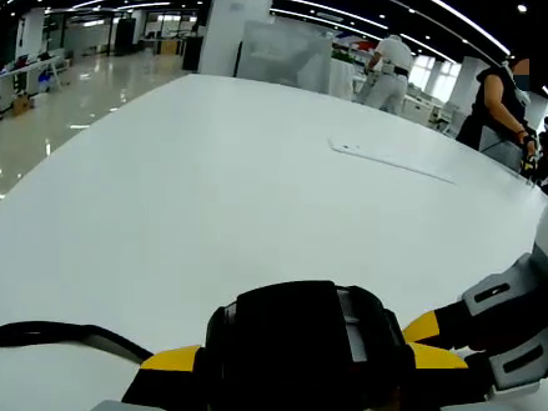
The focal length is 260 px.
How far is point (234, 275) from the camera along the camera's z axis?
191 millimetres

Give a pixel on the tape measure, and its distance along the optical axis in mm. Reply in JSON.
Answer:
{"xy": [301, 355], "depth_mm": 74}

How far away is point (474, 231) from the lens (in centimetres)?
32.2

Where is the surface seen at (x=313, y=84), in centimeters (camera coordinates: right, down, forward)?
(15.9, -54.0, 107.5)

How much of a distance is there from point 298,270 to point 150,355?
13.0 cm

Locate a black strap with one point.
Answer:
(46,334)

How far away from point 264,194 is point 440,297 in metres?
0.212

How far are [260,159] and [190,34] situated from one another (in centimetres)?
540.4

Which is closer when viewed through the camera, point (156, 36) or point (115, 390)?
point (115, 390)

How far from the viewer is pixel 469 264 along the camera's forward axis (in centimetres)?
25.2

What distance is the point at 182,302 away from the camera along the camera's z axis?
163 mm

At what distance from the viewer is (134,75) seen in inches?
149.56

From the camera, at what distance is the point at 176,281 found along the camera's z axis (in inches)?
6.94

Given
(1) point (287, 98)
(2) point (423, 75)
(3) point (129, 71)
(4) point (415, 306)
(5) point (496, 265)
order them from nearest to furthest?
(4) point (415, 306) < (5) point (496, 265) < (1) point (287, 98) < (3) point (129, 71) < (2) point (423, 75)

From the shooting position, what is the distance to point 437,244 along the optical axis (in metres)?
0.275

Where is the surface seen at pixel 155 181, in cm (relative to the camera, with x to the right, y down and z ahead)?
(-13.3, -2.8, 27.4)

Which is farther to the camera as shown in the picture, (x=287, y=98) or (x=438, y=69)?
(x=438, y=69)

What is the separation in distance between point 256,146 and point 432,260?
29.0 cm

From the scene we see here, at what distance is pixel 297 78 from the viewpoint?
1061mm
